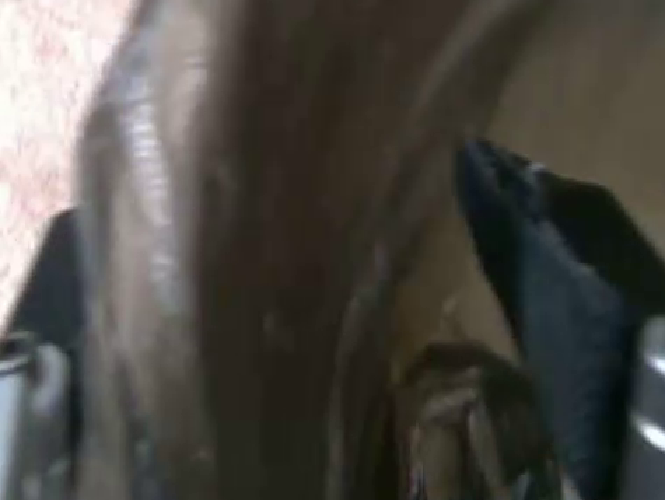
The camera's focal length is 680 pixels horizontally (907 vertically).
What distance separates the spot at <7, 130> from the camera? -> 392 mm.
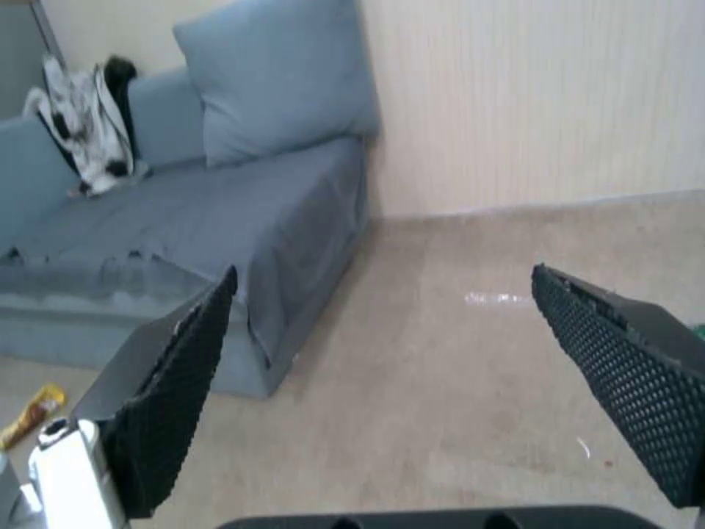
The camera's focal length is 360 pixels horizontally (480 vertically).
What distance separates the spot at <30, 303> from the camera? -> 1061 mm.
